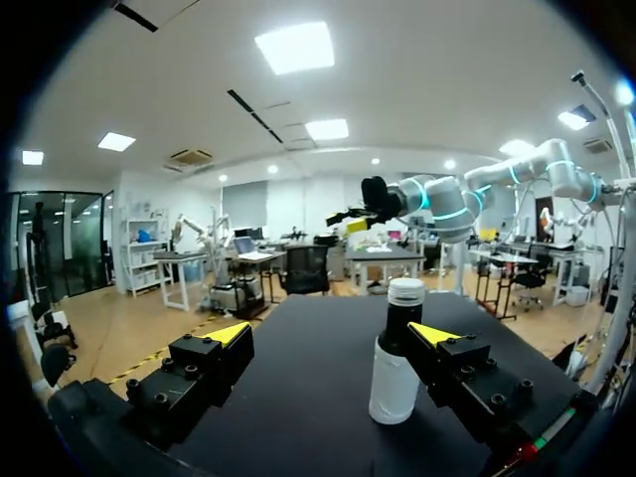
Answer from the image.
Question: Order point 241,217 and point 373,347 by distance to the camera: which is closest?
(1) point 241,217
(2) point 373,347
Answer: 2

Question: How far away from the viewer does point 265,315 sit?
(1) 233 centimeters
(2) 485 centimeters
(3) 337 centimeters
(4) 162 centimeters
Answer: 1

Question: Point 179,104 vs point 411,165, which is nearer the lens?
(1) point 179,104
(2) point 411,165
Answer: 1

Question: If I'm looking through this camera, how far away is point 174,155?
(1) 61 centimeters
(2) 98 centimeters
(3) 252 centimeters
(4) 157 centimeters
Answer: 3

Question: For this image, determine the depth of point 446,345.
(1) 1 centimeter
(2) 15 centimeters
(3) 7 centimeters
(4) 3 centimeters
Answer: 3

